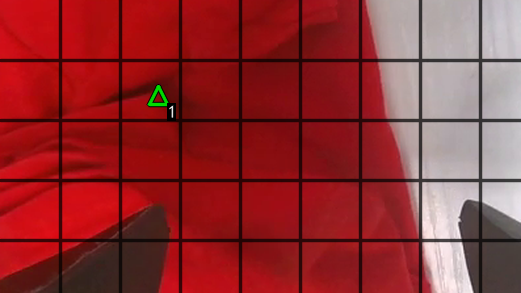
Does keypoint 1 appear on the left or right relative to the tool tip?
left
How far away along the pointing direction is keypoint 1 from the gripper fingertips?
about 6.0 centimeters
